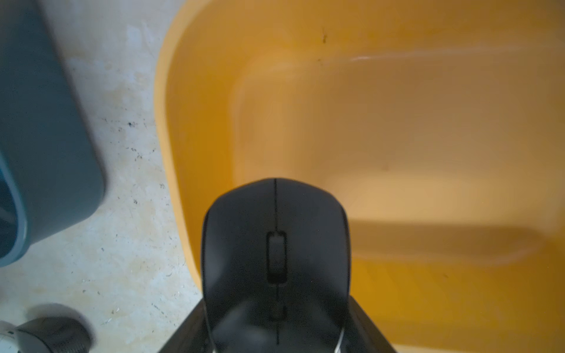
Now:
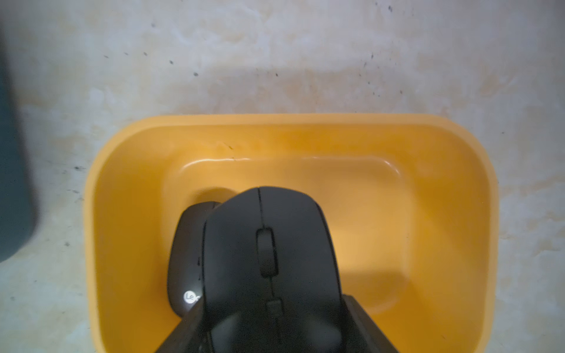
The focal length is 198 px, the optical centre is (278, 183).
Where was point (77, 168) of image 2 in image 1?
[130, 125]
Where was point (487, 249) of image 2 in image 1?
out of view
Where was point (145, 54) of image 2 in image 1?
out of view
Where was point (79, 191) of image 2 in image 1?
[136, 149]
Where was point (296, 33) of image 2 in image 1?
out of view
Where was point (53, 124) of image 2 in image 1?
[100, 77]
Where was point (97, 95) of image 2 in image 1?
[134, 34]
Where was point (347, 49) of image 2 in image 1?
out of view
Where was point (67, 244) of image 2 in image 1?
[135, 201]
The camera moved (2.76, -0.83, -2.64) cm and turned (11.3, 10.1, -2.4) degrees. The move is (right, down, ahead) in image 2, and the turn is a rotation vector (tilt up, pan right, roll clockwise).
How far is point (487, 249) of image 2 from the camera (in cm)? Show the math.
Same point in image 1: out of view, so can't triangulate
Depth ≈ 12.4 cm
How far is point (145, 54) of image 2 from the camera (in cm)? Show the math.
Same point in image 1: out of view, so can't triangulate
Depth ≈ 17.1 cm
